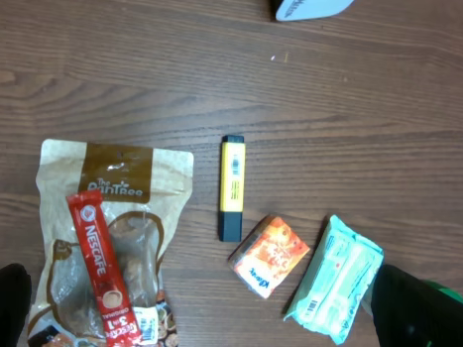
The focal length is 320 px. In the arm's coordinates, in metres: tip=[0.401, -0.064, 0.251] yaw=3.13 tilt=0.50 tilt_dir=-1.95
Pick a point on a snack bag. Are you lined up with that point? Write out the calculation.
Snack bag: pixel (140, 176)
Going straight down, the gripper lands at: (151, 204)
Error right in the picture ≈ -0.010 m
Error up in the picture ≈ 0.027 m
Picture right, in the arm's axes = (cos(yaw), sin(yaw)) = (cos(3.13), sin(3.13)) = (-1.000, 0.012)
Picture up, in the arm's axes = (-sin(yaw), cos(yaw)) = (-0.012, -1.000)
Move = error right × picture right + error up × picture up = -0.010 × (-1.000, 0.012) + 0.027 × (-0.012, -1.000) = (0.010, -0.027) m
Target = tip + move = (0.401, -0.064) + (0.010, -0.027) = (0.411, -0.091) m
Distance to move = √(0.010² + (-0.027)²) = 0.029 m
Lined up (within 0.02 m)? 0.029 ≥ 0.02, so no
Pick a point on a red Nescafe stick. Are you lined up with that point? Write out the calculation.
Red Nescafe stick: pixel (122, 331)
Going straight down, the gripper lands at: (151, 204)
Error right in the picture ≈ -0.027 m
Error up in the picture ≈ -0.121 m
Picture right, in the arm's axes = (cos(yaw), sin(yaw)) = (cos(3.13), sin(3.13)) = (-1.000, 0.012)
Picture up, in the arm's axes = (-sin(yaw), cos(yaw)) = (-0.012, -1.000)
Move = error right × picture right + error up × picture up = -0.027 × (-1.000, 0.012) + (-0.121) × (-0.012, -1.000) = (0.028, 0.121) m
Target = tip + move = (0.401, -0.064) + (0.028, 0.121) = (0.429, 0.057) m
Distance to move = √(0.028² + 0.121²) = 0.124 m
Lined up (within 0.02 m)? 0.124 ≥ 0.02, so no
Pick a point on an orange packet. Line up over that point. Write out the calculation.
Orange packet: pixel (272, 249)
Going straight down, the gripper lands at: (151, 204)
Error right in the picture ≈ 0.130 m
Error up in the picture ≈ -0.050 m
Picture right, in the arm's axes = (cos(yaw), sin(yaw)) = (cos(3.13), sin(3.13)) = (-1.000, 0.012)
Picture up, in the arm's axes = (-sin(yaw), cos(yaw)) = (-0.012, -1.000)
Move = error right × picture right + error up × picture up = 0.130 × (-1.000, 0.012) + (-0.050) × (-0.012, -1.000) = (-0.129, 0.052) m
Target = tip + move = (0.401, -0.064) + (-0.129, 0.052) = (0.272, -0.012) m
Distance to move = √((-0.129)² + 0.052²) = 0.139 m
Already lined up (within 0.02 m)? 0.139 ≥ 0.02, so no
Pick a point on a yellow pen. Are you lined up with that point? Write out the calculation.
Yellow pen: pixel (232, 155)
Going straight down, the gripper lands at: (151, 204)
Error right in the picture ≈ 0.087 m
Error up in the picture ≈ 0.052 m
Picture right, in the arm's axes = (cos(yaw), sin(yaw)) = (cos(3.13), sin(3.13)) = (-1.000, 0.012)
Picture up, in the arm's axes = (-sin(yaw), cos(yaw)) = (-0.012, -1.000)
Move = error right × picture right + error up × picture up = 0.087 × (-1.000, 0.012) + 0.052 × (-0.012, -1.000) = (-0.088, -0.051) m
Target = tip + move = (0.401, -0.064) + (-0.088, -0.051) = (0.313, -0.115) m
Distance to move = √((-0.088)² + (-0.051)²) = 0.102 m
Lined up (within 0.02 m)? 0.102 ≥ 0.02, so no
